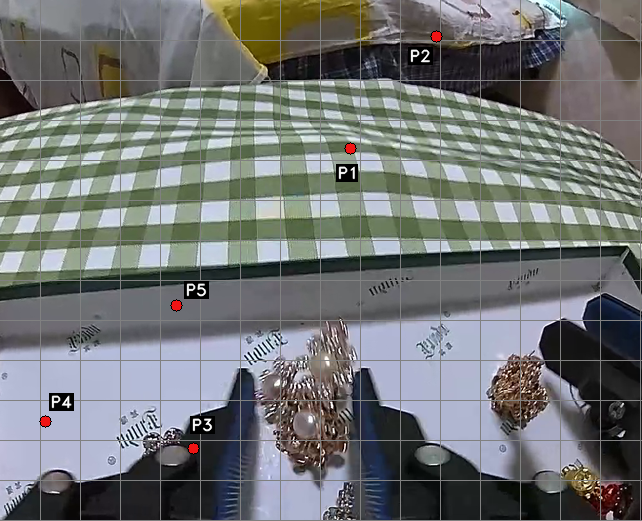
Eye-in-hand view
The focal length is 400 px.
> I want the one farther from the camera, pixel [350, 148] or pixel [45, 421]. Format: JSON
{"answer": "pixel [350, 148]"}
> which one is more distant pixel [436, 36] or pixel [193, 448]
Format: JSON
{"answer": "pixel [436, 36]"}
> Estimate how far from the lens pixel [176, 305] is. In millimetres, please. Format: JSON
{"answer_mm": 140}
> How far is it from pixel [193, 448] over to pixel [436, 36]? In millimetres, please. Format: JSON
{"answer_mm": 676}
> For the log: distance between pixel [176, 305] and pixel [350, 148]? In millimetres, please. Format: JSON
{"answer_mm": 141}
